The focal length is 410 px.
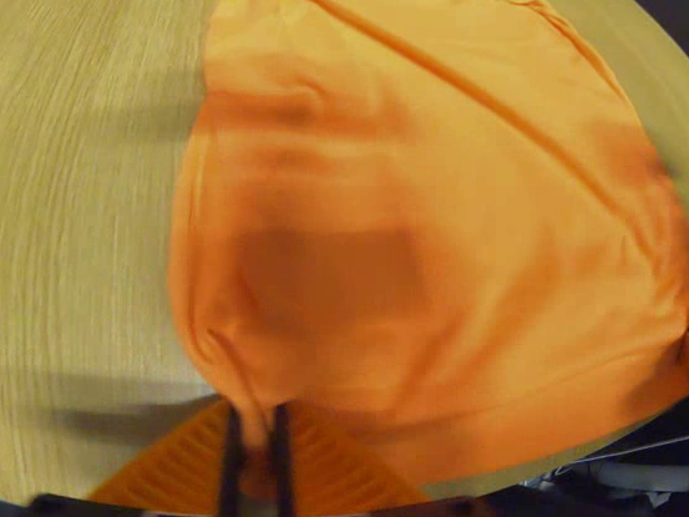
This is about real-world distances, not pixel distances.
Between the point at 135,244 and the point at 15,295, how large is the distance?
0.212 ft

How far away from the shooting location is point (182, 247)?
15.1 cm

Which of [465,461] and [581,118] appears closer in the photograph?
[465,461]

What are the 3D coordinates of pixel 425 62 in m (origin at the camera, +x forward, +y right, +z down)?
(0.212, 0.055, -0.131)

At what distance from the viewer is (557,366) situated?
0.559 feet

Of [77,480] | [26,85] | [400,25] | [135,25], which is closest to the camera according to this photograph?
[77,480]

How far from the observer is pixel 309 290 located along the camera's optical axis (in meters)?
0.156

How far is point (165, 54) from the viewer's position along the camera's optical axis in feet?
0.605

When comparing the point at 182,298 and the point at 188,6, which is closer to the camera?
the point at 182,298

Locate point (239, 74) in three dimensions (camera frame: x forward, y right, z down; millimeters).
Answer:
(184, -50, -110)

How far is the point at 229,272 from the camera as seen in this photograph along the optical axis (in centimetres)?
15.2

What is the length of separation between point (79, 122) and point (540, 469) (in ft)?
1.032

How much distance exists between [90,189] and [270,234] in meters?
0.089

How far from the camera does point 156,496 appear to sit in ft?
0.249

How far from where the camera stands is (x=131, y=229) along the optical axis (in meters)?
0.154

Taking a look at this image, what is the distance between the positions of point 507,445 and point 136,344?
0.171m

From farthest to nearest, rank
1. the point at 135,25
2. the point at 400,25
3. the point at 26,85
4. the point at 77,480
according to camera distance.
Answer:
the point at 400,25 > the point at 135,25 > the point at 26,85 > the point at 77,480

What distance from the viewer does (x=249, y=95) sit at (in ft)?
0.591

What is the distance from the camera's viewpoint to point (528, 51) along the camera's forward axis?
247 millimetres

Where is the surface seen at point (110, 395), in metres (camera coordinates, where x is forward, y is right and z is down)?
(0.132, -0.091, 0.065)

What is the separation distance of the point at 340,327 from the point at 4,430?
0.526ft

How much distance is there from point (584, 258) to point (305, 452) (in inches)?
6.92

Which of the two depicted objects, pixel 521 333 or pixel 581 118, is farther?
pixel 581 118
